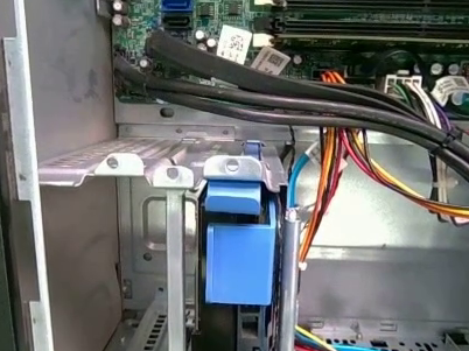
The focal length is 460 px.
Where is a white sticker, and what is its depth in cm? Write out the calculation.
Pixel: (235, 40)
Opposite edges: (229, 59), (238, 28)
Size in pixels = sqrt((238 - 229)^2 + (59 - 28)^2) = 32 px
Real size ≈ 1.3 cm
Depth = focal length * real size / size in pixels = 460 * 1.3 / 32 = 18.7 cm
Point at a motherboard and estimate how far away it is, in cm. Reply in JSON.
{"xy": [354, 5], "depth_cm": 24.2}
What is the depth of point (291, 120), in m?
0.199
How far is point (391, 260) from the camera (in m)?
0.304
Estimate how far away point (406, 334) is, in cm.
31.5
